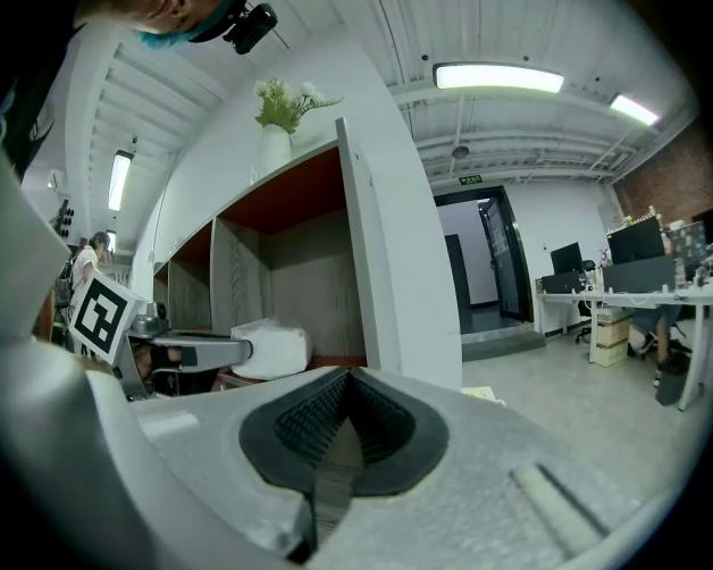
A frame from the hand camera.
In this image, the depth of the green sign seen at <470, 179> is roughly 1.840 m.
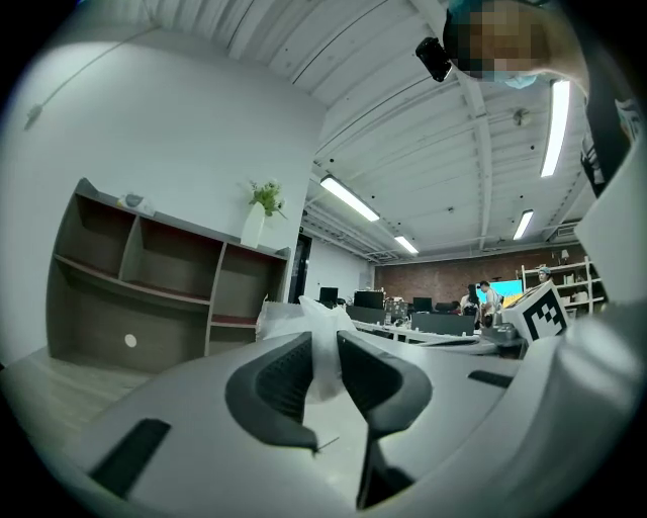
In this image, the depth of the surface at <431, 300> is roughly 3.683 m.
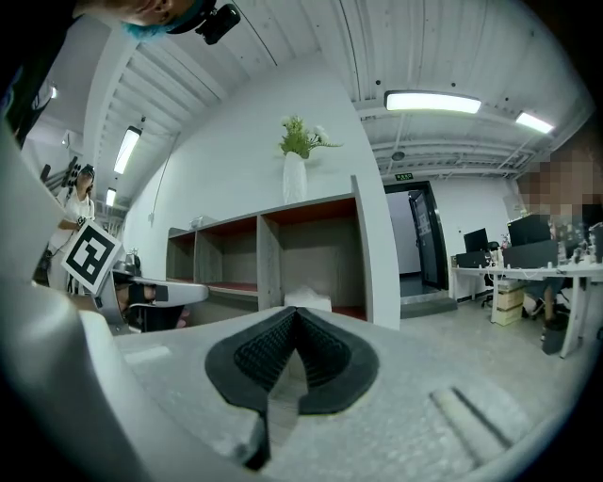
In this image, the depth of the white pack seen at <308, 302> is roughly 0.329 m.
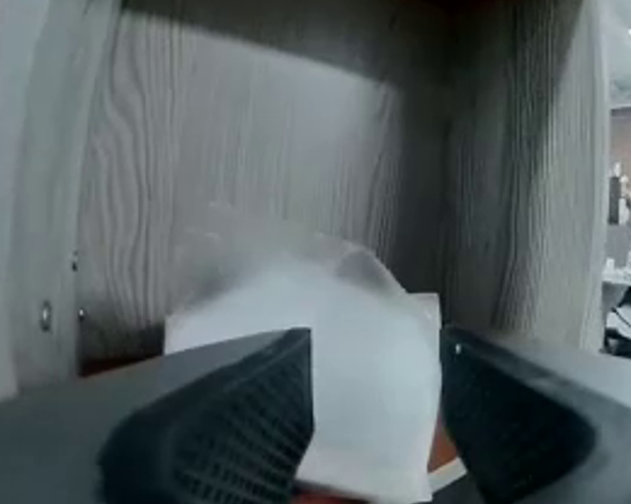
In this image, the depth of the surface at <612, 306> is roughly 2.000 m.
